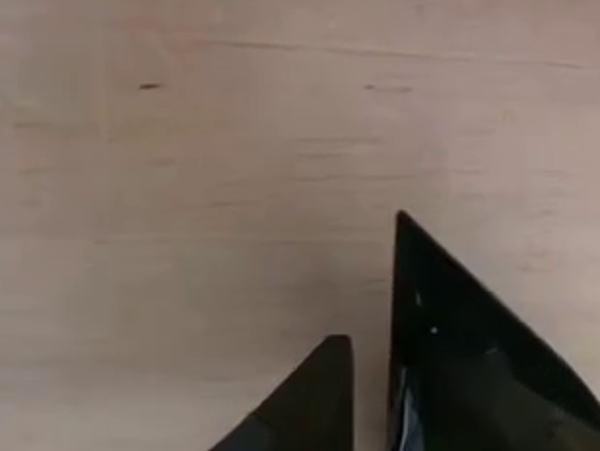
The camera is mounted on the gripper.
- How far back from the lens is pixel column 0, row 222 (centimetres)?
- approximately 9.6 centimetres
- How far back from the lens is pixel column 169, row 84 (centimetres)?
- approximately 9.6 centimetres
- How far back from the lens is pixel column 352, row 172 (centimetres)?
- approximately 10.6 centimetres
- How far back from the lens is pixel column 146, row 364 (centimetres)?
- approximately 10.8 centimetres
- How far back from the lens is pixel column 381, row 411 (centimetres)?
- approximately 11.7 centimetres
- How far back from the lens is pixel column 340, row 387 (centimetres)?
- approximately 8.4 centimetres
